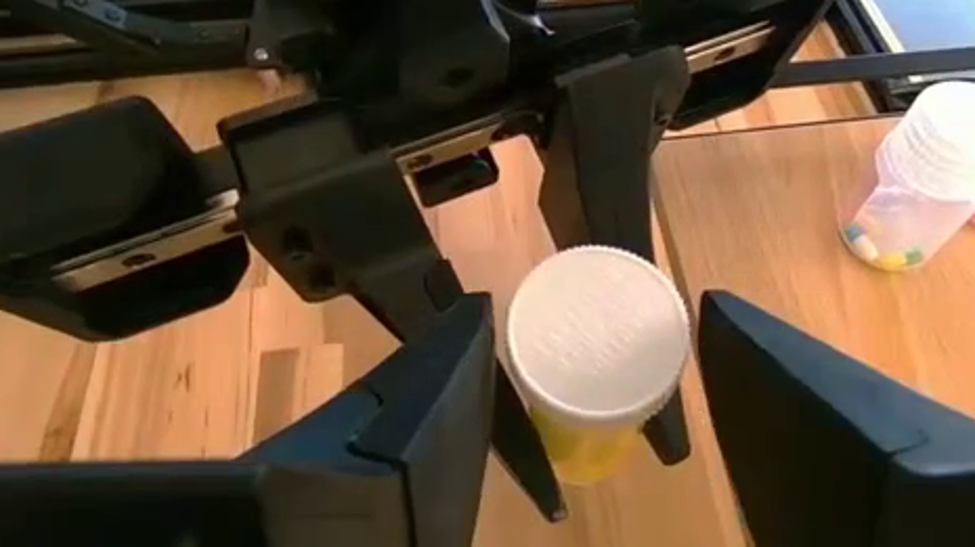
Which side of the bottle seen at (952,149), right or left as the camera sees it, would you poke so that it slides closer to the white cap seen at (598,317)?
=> right
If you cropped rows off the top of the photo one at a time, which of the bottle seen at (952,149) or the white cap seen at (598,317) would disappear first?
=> the bottle
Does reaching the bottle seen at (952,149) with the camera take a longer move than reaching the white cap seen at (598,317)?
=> yes
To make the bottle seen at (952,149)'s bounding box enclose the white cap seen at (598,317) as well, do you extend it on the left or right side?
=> left
